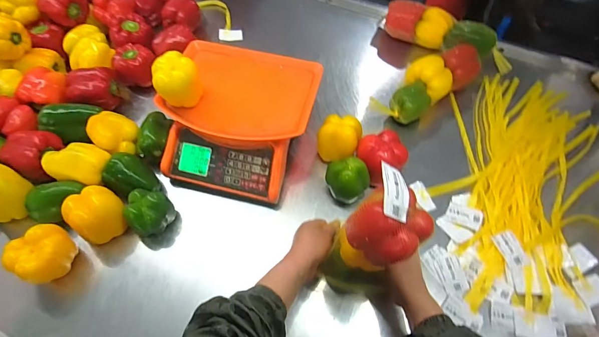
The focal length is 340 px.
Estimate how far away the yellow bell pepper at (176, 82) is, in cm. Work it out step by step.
Endpoints: (176, 50), (176, 107)
Physical span ≈ 10.1 cm
Apparent span = 107 - 50 = 57 px
Depth = focal length · physical span / apparent span = 340 · 10.1 / 57 = 60.2 cm
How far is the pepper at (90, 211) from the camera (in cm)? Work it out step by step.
Endpoints: (61, 214), (123, 214)
Physical span ≈ 10.8 cm
Apparent span = 123 - 61 = 62 px
Depth = focal length · physical span / apparent span = 340 · 10.8 / 62 = 59.2 cm
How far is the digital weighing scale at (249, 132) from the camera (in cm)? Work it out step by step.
Endpoints: (154, 96), (303, 133)
Physical span ≈ 30.9 cm
Apparent span = √((303 - 154)² + (133 - 96)²) = 154 px
Depth = focal length · physical span / apparent span = 340 · 30.9 / 154 = 68.2 cm
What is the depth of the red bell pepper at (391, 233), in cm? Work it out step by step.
Endpoints: (353, 248), (411, 190)
Physical span ≈ 9.9 cm
Apparent span = √((411 - 353)² + (248 - 190)²) = 82 px
Depth = focal length · physical span / apparent span = 340 · 9.9 / 82 = 41.0 cm
